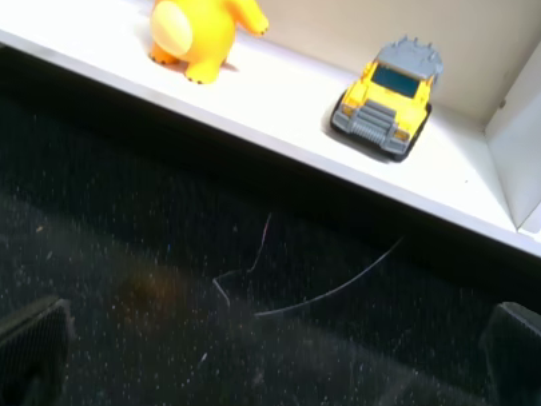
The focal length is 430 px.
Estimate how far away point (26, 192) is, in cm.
32.7
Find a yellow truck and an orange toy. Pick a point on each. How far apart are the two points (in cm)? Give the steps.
Yellow truck: pixel (382, 111), depth ~ 29.1 cm
Orange toy: pixel (206, 2), depth ~ 30.4 cm
Gap in the image plane ~ 14.4 cm
Depth gap = 30.4 - 29.1 = 1.3 cm
Distance = sqrt(gap in the image plane**2 + depth gap**2) = sqrt(14.4**2 + 1.3**2) = 14.5 cm
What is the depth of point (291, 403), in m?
0.249
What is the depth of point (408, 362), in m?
0.293
